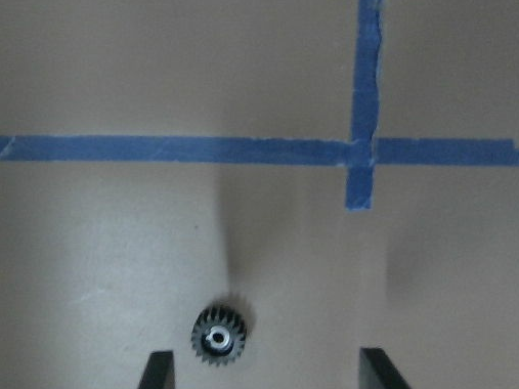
- How wide does the small black bearing gear measure? I need it in cm.
- I'd estimate 2.2 cm.
- How far does the small black bearing gear lie from the point of view of this shot? I need it in cm.
- I'd say 19.1 cm.
